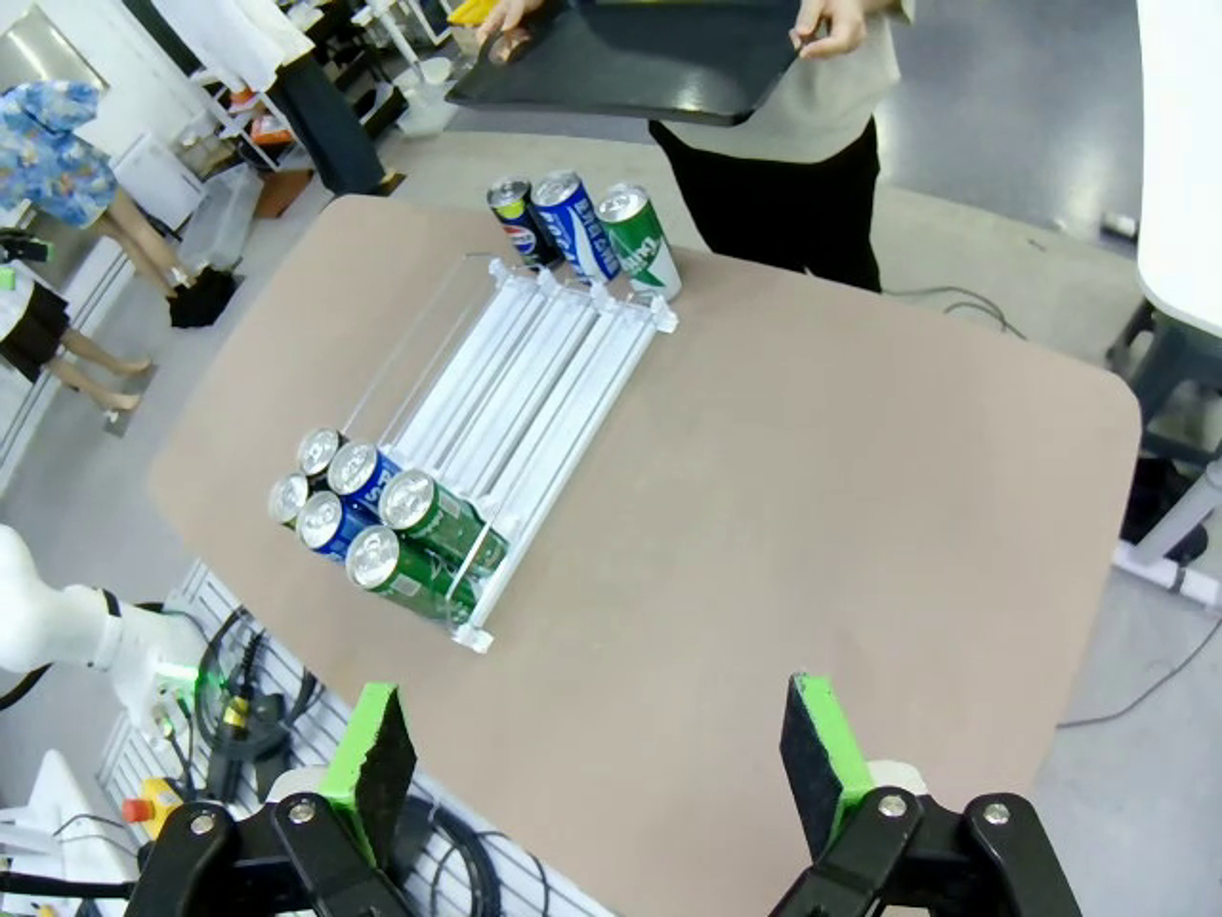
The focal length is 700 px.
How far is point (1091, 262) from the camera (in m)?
1.482
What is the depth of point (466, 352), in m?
0.770
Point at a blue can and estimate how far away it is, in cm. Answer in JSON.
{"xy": [329, 524], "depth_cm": 55.1}
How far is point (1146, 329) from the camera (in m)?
1.233
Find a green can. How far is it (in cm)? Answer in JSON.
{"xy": [388, 568], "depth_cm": 51.2}
